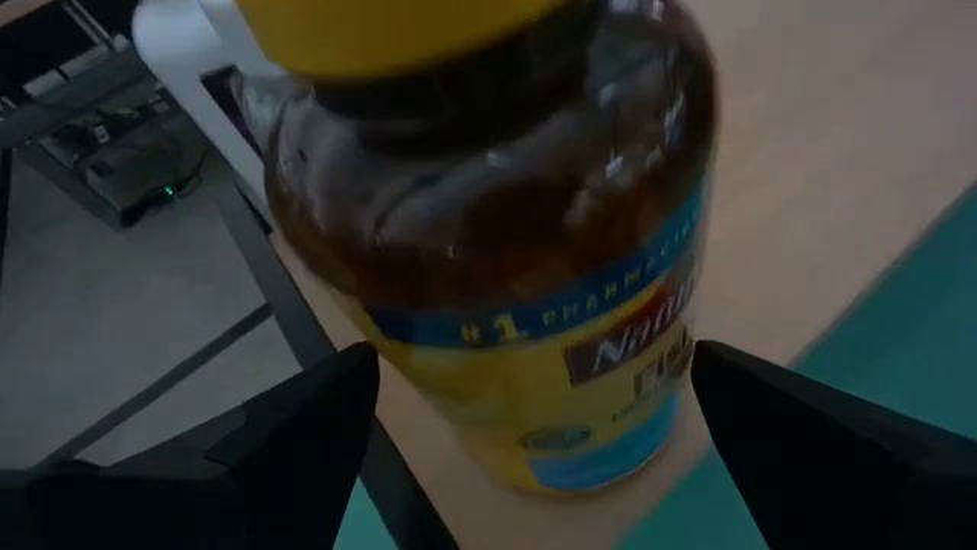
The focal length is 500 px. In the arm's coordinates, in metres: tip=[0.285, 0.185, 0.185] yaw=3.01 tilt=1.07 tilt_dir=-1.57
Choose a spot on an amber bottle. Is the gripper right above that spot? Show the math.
Amber bottle: at (504, 262)
Where the gripper would land: (538, 365)
Error right in the picture ≈ 0.004 m
Error up in the picture ≈ -0.016 m (as if seen from straight overhead; perspective puts the point's pixel above the landing spot)
Picture right, in the arm's axes = (cos(yaw), sin(yaw)) = (cos(3.01), sin(3.01)) = (-0.991, 0.131)
Picture up, in the arm's axes = (-sin(yaw), cos(yaw)) = (-0.131, -0.991)
Move = error right × picture right + error up × picture up = 0.004 × (-0.991, 0.131) + (-0.016) × (-0.131, -0.991) = (-0.002, 0.016) m
Target = tip + move = (0.285, 0.185) + (-0.002, 0.016) = (0.283, 0.201) m
Length of the move = √((-0.002)² + 0.016²) = 0.016 m
Lined up (within 0.02 m)? 0.016 < 0.02, so yes
